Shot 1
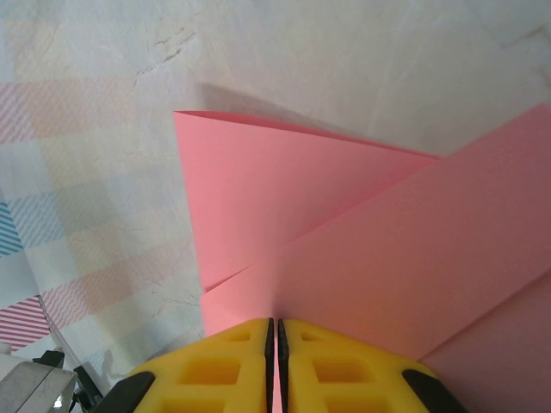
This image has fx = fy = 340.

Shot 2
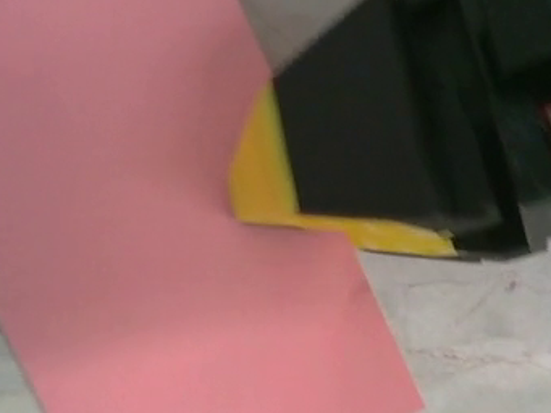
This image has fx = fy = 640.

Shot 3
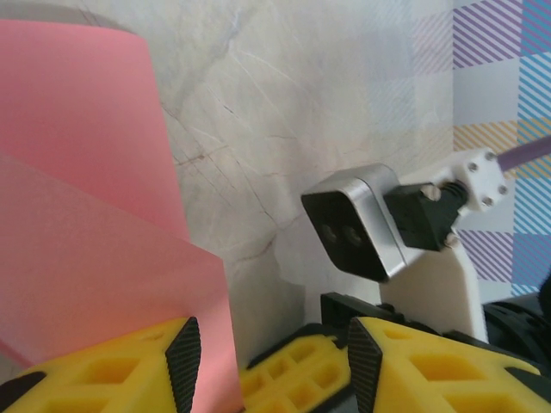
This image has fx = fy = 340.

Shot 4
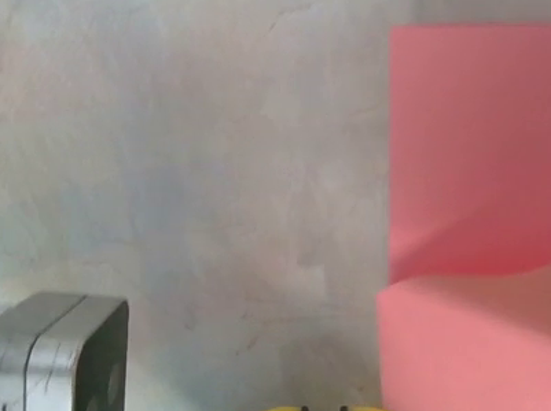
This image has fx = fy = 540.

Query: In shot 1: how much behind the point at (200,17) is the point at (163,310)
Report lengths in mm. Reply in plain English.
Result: With the point at (200,17) set to zero depth, the point at (163,310) sits at 79 millimetres.
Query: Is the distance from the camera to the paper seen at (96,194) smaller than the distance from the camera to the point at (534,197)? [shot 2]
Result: No.
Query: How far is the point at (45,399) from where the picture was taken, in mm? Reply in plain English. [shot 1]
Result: The estimated depth of the point at (45,399) from the camera is 129 millimetres.
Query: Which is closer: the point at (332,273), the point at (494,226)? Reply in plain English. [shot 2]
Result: The point at (332,273) and the point at (494,226) differ in depth, and the closer of them is the point at (494,226).
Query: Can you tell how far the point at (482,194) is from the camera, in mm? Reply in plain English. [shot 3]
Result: The point at (482,194) appears at a camera distance of 115 millimetres.
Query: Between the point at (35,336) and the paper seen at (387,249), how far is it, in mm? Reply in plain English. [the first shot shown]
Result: A string stretched from the paper seen at (387,249) to the point at (35,336) would measure 729 millimetres.
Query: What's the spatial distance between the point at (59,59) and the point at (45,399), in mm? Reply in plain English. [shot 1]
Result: The point at (59,59) and the point at (45,399) sit about 144 millimetres from each other.
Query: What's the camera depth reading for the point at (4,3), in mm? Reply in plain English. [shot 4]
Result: The camera's distance to the point at (4,3) comes out to 253 millimetres.
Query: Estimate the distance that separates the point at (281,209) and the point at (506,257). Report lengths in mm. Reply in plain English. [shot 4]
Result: The distance of the point at (281,209) from the point at (506,257) is about 68 millimetres.
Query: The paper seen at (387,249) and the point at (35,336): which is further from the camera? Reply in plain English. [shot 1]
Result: As for the paper seen at (387,249) and the point at (35,336), the farther away is the point at (35,336).
